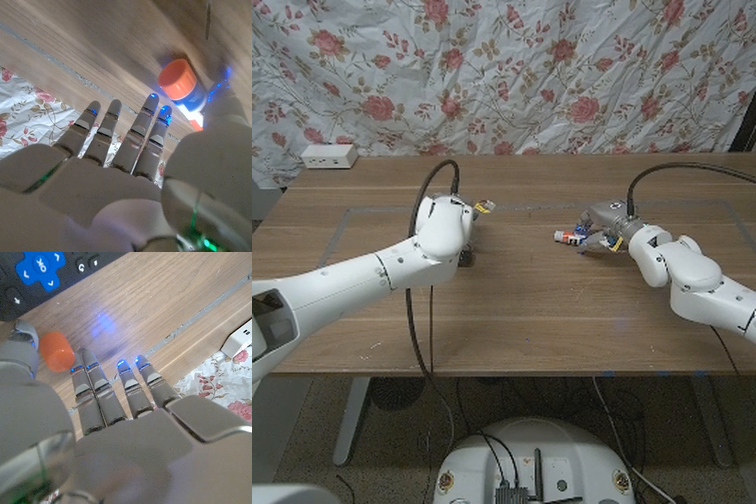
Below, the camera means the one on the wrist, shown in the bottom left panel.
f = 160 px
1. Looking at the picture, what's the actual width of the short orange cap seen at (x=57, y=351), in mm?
That'd be about 24 mm.
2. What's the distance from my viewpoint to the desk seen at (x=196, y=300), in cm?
It's about 24 cm away.
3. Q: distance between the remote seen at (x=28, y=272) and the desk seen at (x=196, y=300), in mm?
Roughly 236 mm in a straight line.
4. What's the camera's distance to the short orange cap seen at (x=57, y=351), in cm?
The short orange cap seen at (x=57, y=351) sits about 13 cm away.
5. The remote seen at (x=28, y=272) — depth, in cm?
Somewhere near 9 cm.
